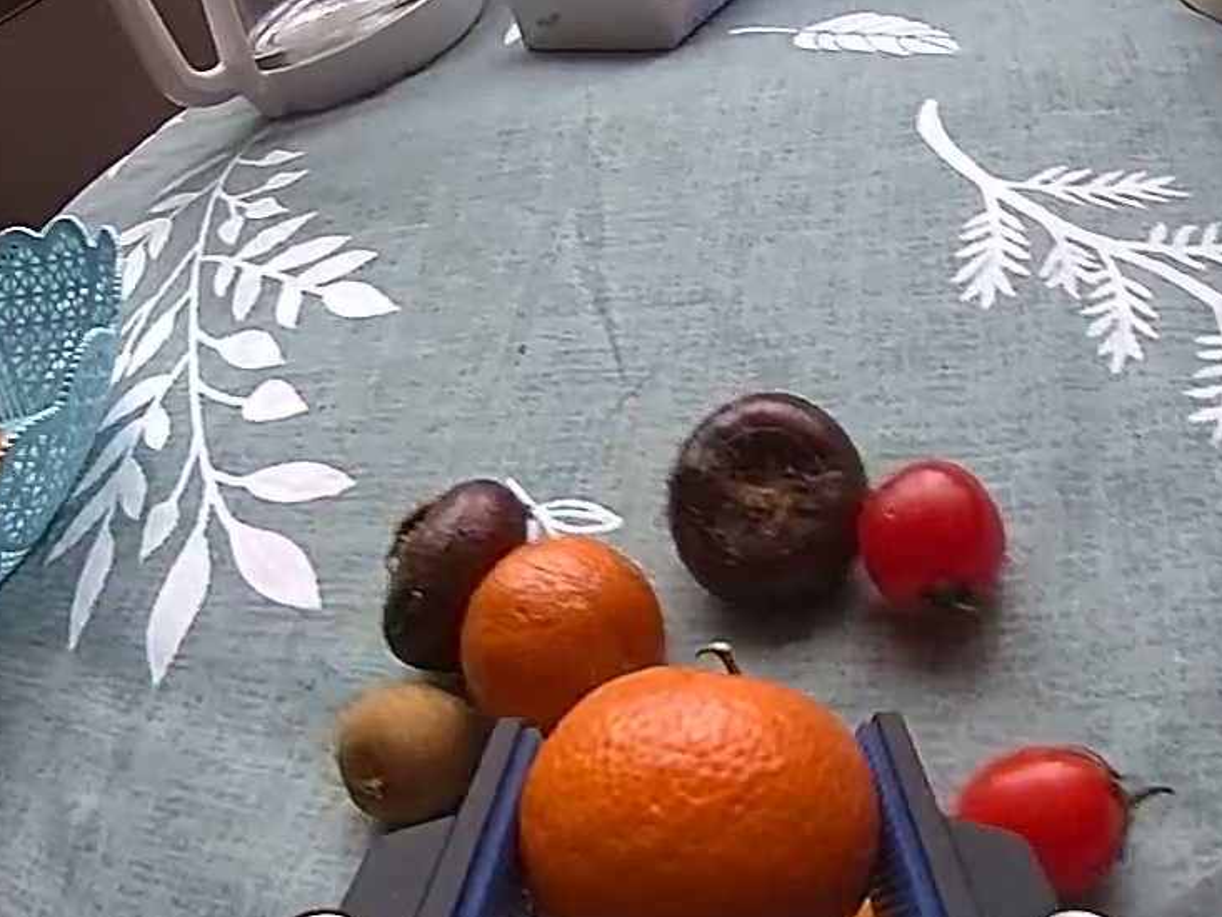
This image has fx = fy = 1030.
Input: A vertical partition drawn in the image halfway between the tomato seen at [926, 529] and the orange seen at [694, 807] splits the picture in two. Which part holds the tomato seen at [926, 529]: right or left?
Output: right
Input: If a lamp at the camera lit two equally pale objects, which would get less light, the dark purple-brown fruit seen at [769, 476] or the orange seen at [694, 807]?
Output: the dark purple-brown fruit
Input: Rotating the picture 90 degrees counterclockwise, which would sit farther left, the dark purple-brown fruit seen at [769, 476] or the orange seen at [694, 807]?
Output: the dark purple-brown fruit
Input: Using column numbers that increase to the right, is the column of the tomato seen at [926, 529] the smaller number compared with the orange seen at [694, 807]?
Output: no
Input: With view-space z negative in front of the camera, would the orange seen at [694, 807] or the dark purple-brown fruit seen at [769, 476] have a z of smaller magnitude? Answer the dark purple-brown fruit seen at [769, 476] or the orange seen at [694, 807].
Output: the orange
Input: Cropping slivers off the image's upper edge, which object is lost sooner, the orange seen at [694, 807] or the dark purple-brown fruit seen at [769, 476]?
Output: the dark purple-brown fruit
